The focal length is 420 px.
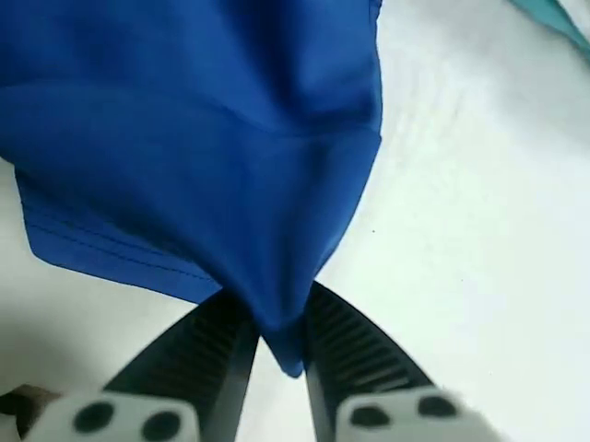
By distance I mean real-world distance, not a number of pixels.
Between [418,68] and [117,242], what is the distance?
14.5 cm

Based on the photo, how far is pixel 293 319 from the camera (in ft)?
0.39

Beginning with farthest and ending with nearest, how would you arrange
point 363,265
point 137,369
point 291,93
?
point 363,265 → point 291,93 → point 137,369

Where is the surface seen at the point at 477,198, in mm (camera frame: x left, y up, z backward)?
(-90, 8, -203)

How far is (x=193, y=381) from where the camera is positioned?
0.09m

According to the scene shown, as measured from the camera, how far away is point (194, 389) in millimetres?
84

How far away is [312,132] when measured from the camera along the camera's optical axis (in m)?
0.17

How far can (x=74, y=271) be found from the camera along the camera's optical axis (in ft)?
0.56

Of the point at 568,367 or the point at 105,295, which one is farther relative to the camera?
the point at 568,367

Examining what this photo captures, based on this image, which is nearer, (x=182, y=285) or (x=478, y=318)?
(x=182, y=285)

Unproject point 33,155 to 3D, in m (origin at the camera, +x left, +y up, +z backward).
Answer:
(0.087, 0.020, -0.143)

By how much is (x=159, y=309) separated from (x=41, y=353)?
0.165 feet

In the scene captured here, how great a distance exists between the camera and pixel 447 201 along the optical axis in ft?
0.66

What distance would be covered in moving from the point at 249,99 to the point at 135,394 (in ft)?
0.36

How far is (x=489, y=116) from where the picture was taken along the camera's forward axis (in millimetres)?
196

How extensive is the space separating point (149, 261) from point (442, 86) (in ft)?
0.48

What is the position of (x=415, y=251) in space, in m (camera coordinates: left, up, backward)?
(-0.060, -0.018, -0.202)

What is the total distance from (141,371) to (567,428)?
0.879ft

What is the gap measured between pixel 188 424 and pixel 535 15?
20.4 cm

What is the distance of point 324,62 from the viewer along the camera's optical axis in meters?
0.16

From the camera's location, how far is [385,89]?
0.598 ft

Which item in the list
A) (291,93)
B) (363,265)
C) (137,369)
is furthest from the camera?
(363,265)

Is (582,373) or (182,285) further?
(582,373)
